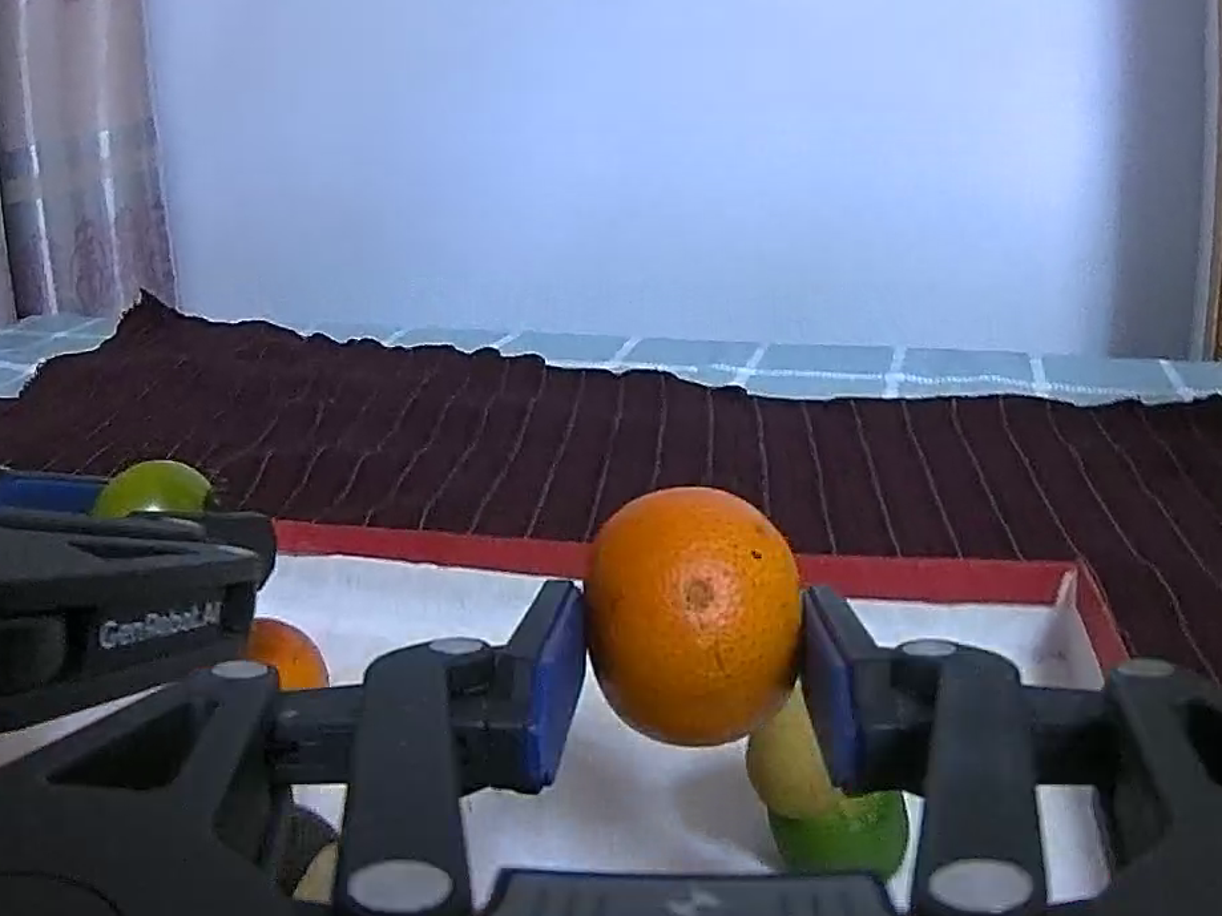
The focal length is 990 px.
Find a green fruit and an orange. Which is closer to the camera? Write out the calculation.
Green fruit: pixel (160, 485), depth ≈ 20.2 cm
Orange: pixel (692, 588), depth ≈ 13.0 cm
Depths: 13.0 < 20.2
Answer: orange
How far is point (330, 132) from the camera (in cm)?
104.7
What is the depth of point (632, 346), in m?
0.675
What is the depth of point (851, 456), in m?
0.466
